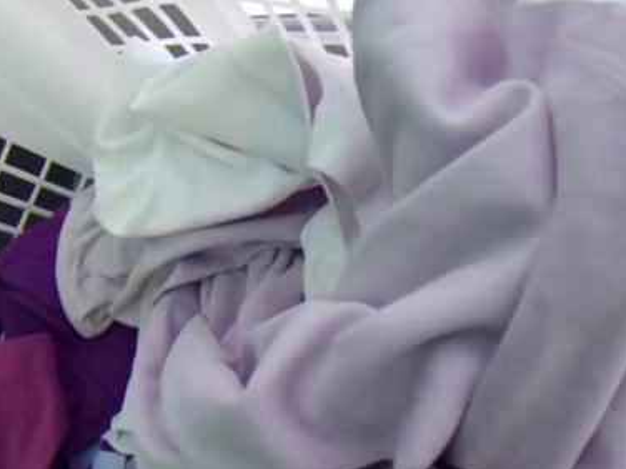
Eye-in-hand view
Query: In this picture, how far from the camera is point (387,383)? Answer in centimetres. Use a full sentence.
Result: From the lens, point (387,383) is about 10.3 cm away.
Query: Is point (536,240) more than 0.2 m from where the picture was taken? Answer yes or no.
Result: No.
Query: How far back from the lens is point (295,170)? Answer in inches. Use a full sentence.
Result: Relative to the camera, point (295,170) sits at a depth of 10.7 in.
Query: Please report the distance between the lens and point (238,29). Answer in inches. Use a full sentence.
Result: From where the picture was taken, point (238,29) is about 11.6 in away.
